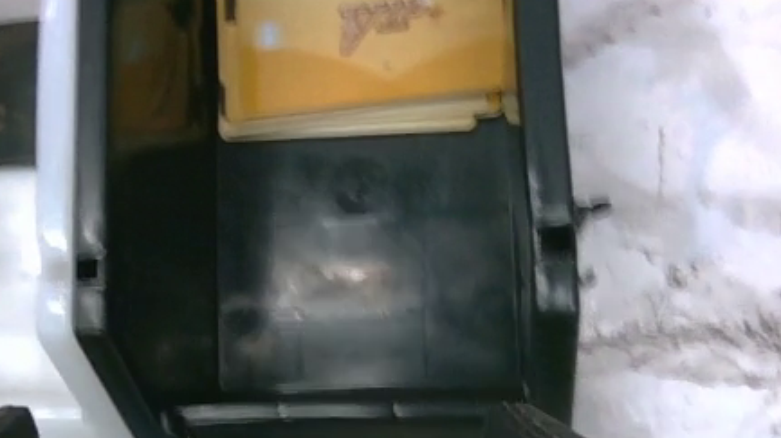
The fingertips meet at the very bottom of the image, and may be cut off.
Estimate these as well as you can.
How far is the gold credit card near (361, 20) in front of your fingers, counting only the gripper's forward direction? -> 6.0in
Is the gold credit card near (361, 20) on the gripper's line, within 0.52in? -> No
